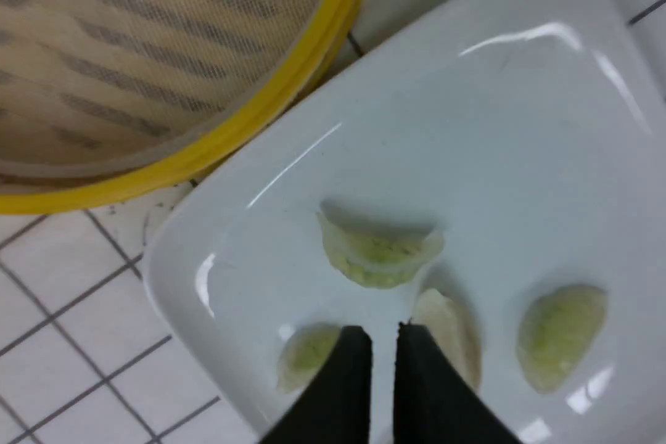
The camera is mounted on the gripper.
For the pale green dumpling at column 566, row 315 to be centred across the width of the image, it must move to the left.
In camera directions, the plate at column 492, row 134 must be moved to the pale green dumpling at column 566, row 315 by 37mm right, 84mm down and 9mm forward.
